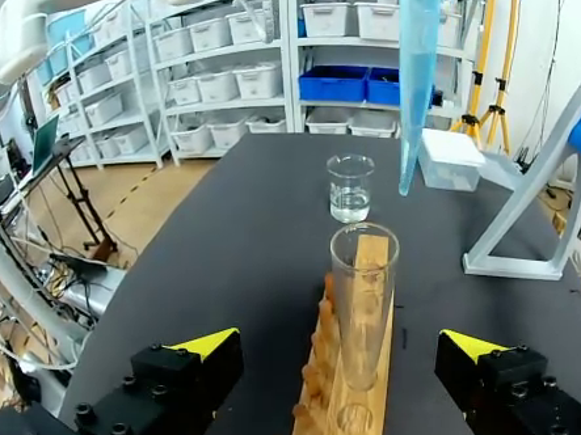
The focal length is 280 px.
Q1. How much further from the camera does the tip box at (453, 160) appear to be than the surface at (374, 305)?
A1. Around 0.317 metres

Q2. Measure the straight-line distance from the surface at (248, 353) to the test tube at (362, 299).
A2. Around 0.223 metres

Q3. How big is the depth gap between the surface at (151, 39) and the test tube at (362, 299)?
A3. Around 1.602 metres

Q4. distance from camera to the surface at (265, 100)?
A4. Around 1.798 metres

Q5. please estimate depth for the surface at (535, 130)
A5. Around 1.604 metres

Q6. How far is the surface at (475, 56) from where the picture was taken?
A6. Around 1.160 metres

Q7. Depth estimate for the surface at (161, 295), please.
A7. Around 0.332 metres

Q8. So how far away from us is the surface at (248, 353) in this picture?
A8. Around 0.261 metres

